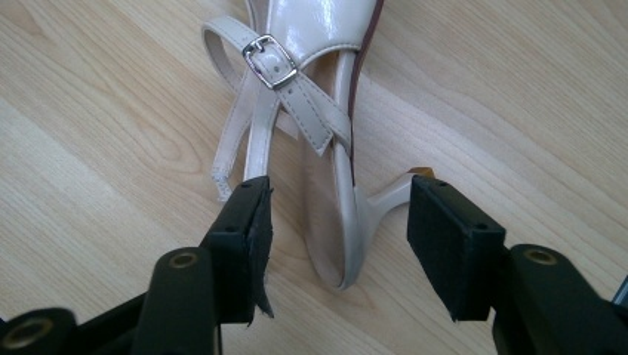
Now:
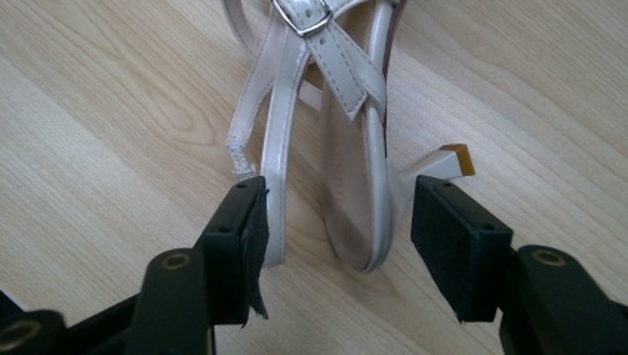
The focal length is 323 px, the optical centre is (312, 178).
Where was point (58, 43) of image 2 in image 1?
[53, 82]
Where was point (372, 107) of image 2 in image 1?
[339, 143]
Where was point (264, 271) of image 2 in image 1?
hidden
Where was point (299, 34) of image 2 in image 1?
[270, 87]
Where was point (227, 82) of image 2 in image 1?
[212, 114]
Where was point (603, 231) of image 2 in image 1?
[560, 242]
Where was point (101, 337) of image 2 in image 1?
on the gripper
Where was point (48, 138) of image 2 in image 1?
[44, 171]
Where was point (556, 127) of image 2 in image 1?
[515, 148]
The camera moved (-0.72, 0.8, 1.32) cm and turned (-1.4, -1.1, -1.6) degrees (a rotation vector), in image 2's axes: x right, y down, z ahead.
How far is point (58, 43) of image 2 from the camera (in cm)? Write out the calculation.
Same point in image 1: (53, 82)
Lens distortion: small
With the camera's turn undone = (53, 82) rotated by (1.4, 1.1, 1.6) degrees = (64, 68)
Disparity in y = 68 - 43 = 25 px
Pixels from centre = 68 - 178 = -110 px
Depth = (focal length * move down - pixels from centre * move ahead) / disparity = (323 * 0.8 - (-110) * 1.32) / 25 = (258.4 - (-145.2)) / 25 = 403.6 / 25 = 16.1 cm
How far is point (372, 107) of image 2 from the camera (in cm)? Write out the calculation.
Same point in image 1: (339, 143)
Lens distortion: small
With the camera's turn undone = (339, 143) rotated by (1.4, 1.1, 1.6) degrees = (346, 136)
Disparity in y = 136 - 107 = 29 px
Pixels from centre = 136 - 178 = -42 px
Depth = (focal length * move down - pixels from centre * move ahead) / disparity = (323 * 0.8 - (-42) * 1.32) / 29 = (258.4 - (-55.44)) / 29 = 313.84 / 29 = 10.8 cm
